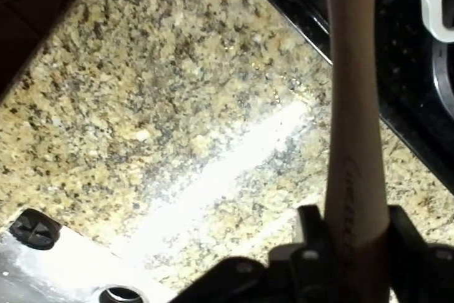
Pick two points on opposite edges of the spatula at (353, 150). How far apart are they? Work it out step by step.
Actual span ≈ 1.8 cm
Edge pixels: (330, 150), (382, 150)
Span in the image = 382 - 330 = 52 px
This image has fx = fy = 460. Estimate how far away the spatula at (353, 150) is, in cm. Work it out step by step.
Distance from the camera = focal length · actual span / span in the image = 460 · 1.8 / 52 = 15.9 cm
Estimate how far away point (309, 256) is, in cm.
12.8
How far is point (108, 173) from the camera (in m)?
0.546
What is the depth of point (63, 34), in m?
0.448
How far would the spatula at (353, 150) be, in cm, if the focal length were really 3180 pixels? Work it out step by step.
Distance from the camera = focal length · actual span / span in the image = 3180 · 1.8 / 52 = 110.1 cm
